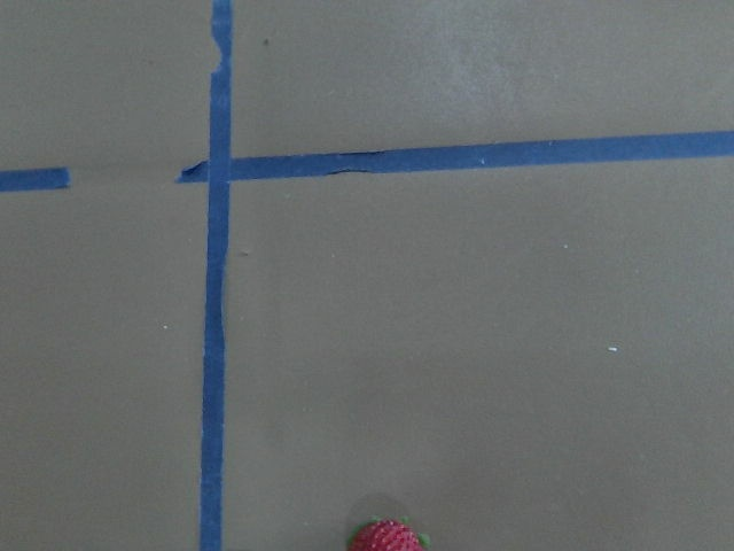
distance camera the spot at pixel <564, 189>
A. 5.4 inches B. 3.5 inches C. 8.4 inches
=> C
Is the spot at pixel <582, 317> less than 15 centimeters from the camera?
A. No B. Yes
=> A
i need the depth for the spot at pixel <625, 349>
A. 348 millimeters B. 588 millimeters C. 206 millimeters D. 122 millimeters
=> C
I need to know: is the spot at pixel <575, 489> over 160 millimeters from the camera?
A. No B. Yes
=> B
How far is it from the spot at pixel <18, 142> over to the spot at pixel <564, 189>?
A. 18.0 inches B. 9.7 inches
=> B
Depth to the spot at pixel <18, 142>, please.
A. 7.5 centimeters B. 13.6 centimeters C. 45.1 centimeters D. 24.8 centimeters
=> D
